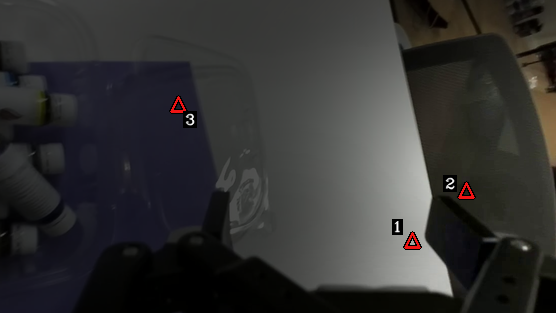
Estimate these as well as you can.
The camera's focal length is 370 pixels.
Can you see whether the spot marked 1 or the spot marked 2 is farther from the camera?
The spot marked 2
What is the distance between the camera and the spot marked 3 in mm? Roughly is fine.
Approx. 335mm
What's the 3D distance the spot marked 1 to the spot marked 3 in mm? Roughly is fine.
Approx. 388mm
